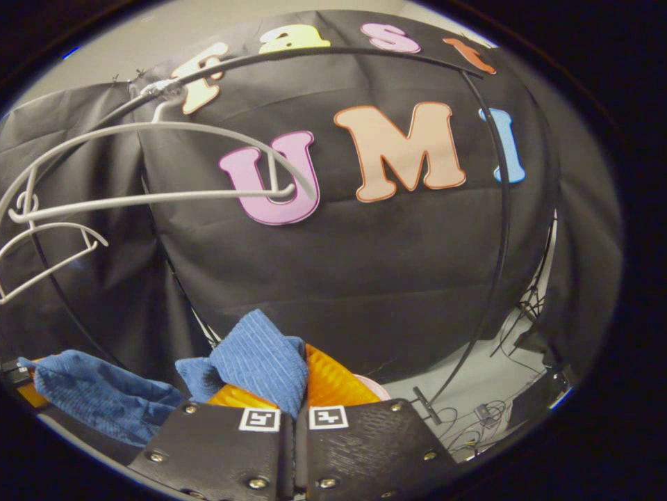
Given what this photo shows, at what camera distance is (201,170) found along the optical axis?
0.576 metres

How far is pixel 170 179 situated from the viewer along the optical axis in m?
0.575

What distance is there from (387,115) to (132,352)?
1.259 metres

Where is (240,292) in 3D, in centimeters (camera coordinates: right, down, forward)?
(-33.6, 17.5, 74.0)

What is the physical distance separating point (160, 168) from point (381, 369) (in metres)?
1.351

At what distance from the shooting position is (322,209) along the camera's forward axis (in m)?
0.624

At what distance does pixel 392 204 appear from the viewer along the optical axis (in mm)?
611

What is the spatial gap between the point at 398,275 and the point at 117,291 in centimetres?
94.7

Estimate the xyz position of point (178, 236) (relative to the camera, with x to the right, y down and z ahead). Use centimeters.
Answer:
(-55.3, -6.0, 65.3)

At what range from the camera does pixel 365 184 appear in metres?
0.589

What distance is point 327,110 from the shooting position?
0.496 metres

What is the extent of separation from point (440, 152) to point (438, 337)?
80.6 centimetres

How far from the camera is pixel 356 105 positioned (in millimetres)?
484

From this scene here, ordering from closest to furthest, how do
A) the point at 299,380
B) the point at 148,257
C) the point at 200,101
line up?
the point at 299,380 → the point at 200,101 → the point at 148,257

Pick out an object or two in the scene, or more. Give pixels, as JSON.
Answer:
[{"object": "rail", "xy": [333, 51]}, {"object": "pale floor", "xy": [472, 390]}]

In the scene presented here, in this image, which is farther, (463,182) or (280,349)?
(463,182)

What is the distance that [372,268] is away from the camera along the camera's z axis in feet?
2.287

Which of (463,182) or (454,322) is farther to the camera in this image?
(454,322)
